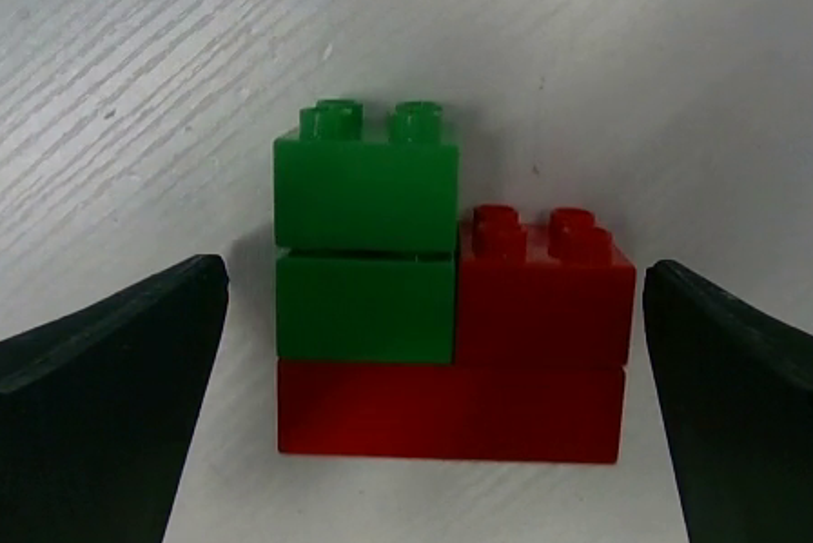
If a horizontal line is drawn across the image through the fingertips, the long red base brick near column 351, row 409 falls below it.
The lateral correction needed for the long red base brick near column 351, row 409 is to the left.
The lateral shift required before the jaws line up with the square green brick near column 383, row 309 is 7 millimeters left.
